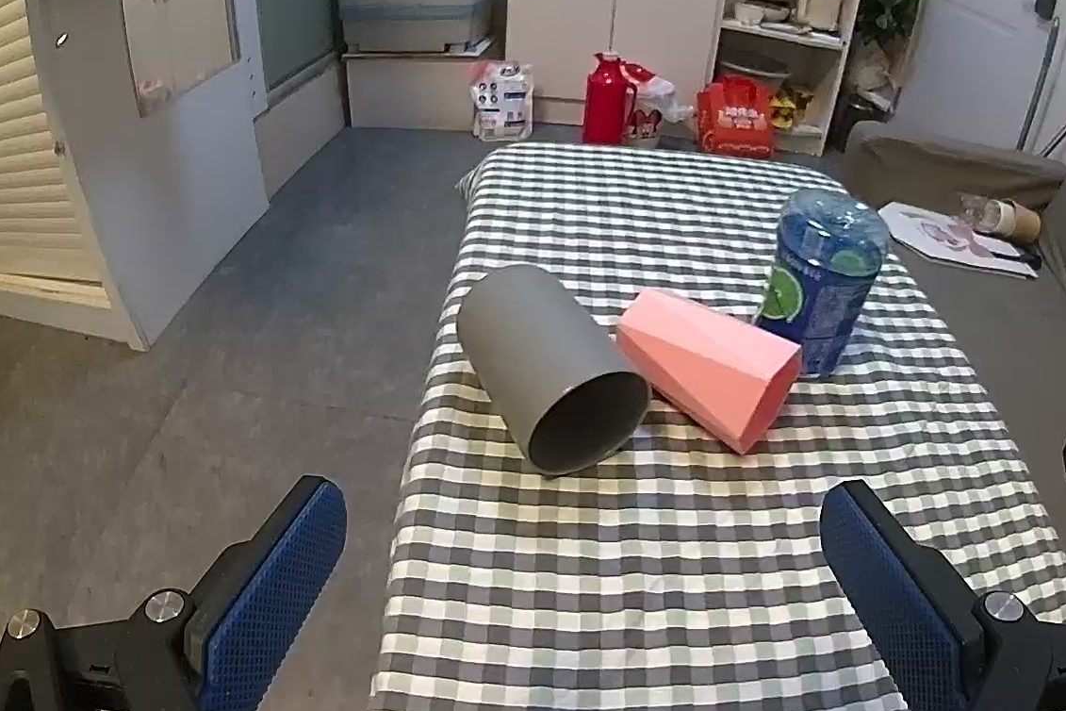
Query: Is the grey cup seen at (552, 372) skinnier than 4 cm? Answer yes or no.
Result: No
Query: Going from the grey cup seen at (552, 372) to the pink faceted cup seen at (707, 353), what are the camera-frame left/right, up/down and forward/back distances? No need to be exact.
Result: Right by 8 cm, up by 1 cm, forward by 4 cm
